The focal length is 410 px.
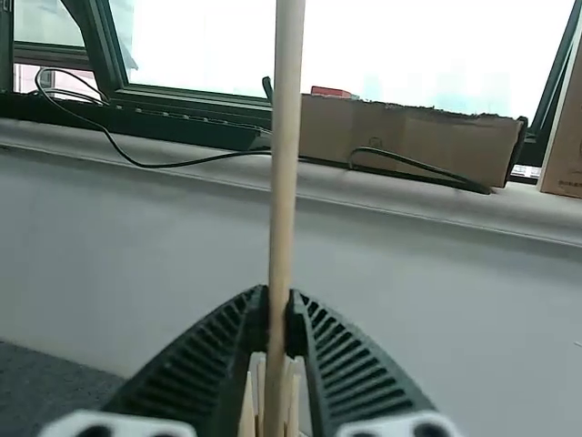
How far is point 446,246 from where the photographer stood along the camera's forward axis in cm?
33.8

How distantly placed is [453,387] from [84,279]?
0.392 metres

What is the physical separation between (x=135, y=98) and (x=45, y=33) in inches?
17.08

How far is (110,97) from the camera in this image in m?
0.795

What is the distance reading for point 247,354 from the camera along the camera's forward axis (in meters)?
0.106

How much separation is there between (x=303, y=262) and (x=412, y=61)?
41.9cm

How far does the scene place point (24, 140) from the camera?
404 mm

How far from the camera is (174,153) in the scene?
34.8 centimetres

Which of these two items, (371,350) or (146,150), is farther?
(146,150)

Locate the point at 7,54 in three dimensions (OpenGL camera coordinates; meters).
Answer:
(-0.426, 0.238, -0.590)

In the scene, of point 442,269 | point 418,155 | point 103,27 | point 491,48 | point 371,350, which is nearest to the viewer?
point 371,350

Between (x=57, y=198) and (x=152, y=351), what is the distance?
0.192 meters

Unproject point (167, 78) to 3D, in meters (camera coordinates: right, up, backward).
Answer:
(-0.253, 0.264, -0.775)

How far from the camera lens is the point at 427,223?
0.337 metres

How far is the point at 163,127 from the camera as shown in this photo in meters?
0.359

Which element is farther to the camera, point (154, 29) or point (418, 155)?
point (154, 29)

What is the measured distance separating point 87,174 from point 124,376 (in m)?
0.228

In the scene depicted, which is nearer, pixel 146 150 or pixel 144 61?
pixel 146 150

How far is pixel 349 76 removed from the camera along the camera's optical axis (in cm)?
67.2

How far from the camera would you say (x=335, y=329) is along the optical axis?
0.106m

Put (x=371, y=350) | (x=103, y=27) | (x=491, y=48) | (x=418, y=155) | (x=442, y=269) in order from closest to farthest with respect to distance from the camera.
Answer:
(x=371, y=350) → (x=418, y=155) → (x=442, y=269) → (x=491, y=48) → (x=103, y=27)

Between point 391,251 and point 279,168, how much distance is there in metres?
0.262

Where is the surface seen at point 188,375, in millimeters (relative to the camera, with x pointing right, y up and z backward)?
(-24, -33, -88)
